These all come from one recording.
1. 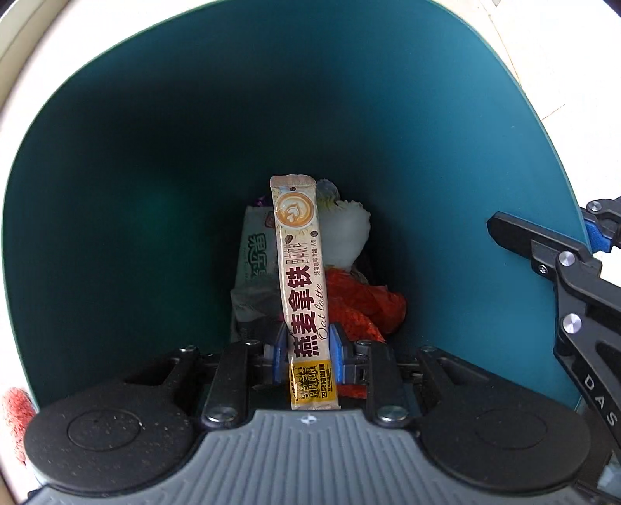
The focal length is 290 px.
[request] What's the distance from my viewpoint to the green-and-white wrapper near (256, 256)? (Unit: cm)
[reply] 32.2cm.
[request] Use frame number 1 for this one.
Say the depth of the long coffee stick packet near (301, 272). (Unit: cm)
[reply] 15.1cm.
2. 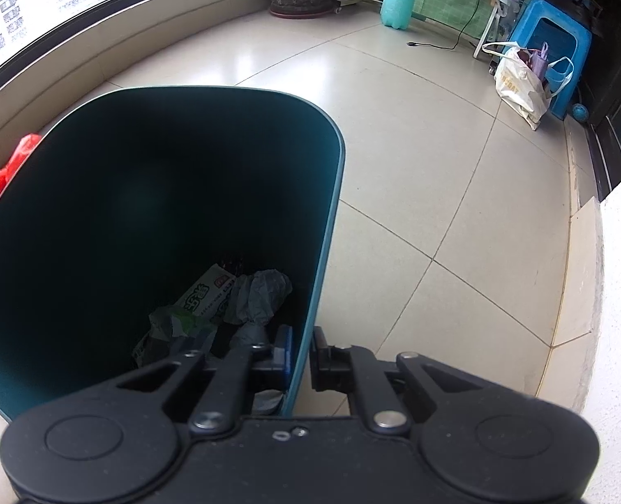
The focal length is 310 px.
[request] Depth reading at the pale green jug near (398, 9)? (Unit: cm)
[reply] 96.4cm.
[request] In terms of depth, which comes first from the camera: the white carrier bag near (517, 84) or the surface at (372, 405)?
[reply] The surface at (372, 405).
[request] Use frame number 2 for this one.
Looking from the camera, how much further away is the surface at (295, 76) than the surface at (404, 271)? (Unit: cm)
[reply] 26.3cm.
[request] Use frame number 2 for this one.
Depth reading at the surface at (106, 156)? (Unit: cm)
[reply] 19.8cm.
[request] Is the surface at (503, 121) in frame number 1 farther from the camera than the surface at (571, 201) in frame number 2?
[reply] No.
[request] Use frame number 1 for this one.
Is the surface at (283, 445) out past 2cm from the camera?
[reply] Yes.
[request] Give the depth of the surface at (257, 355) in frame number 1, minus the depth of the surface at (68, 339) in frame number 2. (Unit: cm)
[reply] -9.8cm.
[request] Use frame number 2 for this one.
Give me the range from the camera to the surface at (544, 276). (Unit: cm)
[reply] 48.3cm.
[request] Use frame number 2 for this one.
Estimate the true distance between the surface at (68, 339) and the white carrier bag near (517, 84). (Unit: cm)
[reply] 119.6cm.
